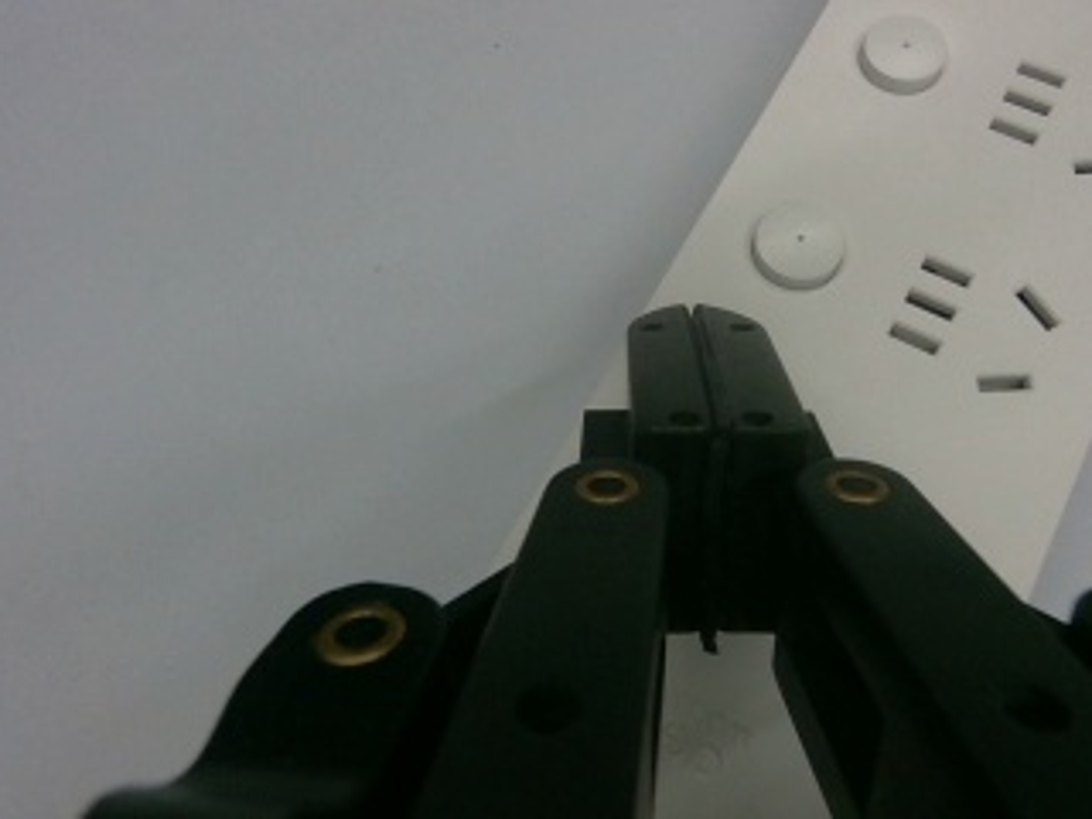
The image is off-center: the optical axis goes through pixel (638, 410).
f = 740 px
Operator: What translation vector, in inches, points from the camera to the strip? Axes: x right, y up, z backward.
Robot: 1.8, 1.0, -4.7
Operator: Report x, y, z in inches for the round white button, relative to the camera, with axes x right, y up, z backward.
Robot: 1.0, 1.0, -4.7
